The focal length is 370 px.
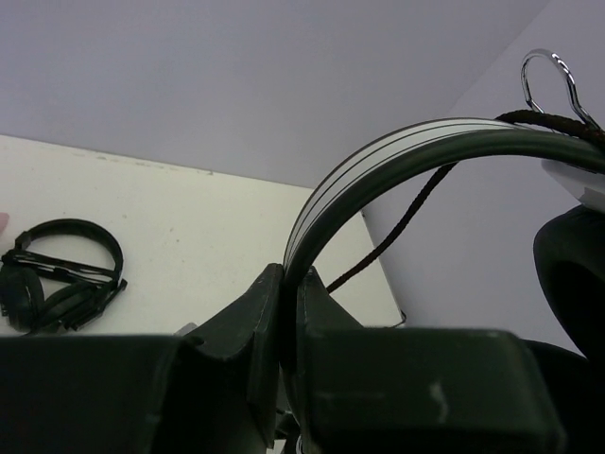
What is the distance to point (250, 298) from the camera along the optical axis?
0.350ft

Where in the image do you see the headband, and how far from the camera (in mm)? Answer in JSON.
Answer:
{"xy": [379, 165], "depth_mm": 111}

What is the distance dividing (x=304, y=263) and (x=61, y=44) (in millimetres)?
675

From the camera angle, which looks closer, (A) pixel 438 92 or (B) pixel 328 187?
(B) pixel 328 187

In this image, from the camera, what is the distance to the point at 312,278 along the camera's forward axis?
0.126 m

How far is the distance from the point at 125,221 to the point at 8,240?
0.178m

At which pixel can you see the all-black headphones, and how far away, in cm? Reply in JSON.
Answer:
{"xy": [58, 274], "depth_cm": 57.1}

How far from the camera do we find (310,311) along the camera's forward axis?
95 millimetres

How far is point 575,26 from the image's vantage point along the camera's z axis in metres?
0.683

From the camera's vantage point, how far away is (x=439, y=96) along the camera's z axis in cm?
86.4

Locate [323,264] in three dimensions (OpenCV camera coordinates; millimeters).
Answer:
(45, 79, 893)

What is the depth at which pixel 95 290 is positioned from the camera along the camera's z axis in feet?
1.813

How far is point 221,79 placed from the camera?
696 mm

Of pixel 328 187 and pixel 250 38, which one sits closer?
pixel 328 187

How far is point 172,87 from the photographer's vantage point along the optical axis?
2.248ft

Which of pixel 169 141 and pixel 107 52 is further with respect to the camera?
pixel 169 141

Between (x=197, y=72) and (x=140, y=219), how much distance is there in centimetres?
29.9

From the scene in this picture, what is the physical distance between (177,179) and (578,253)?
31.08 inches

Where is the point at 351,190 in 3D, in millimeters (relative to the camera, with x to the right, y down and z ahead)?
(14, -12, 111)
